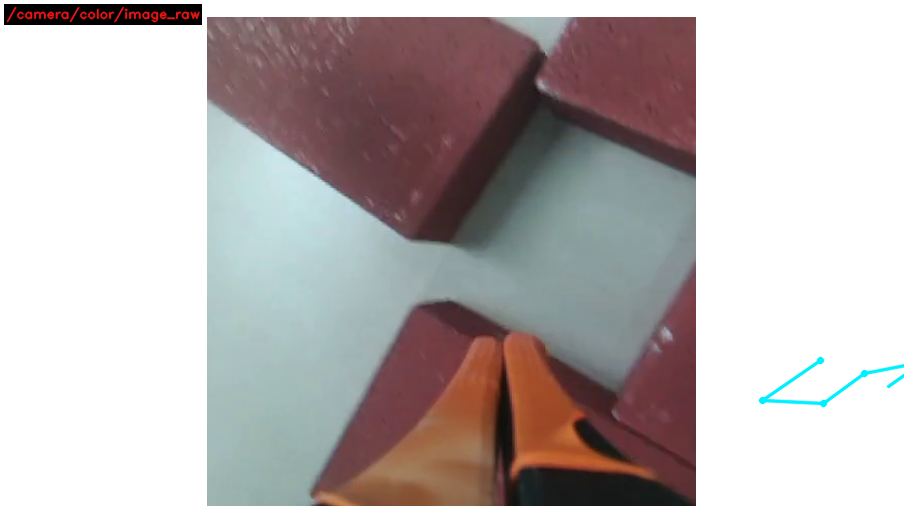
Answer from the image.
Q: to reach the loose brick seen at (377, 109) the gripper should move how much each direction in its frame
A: 6.2cm to the left, then 4.6cm up, then 15.4cm forward
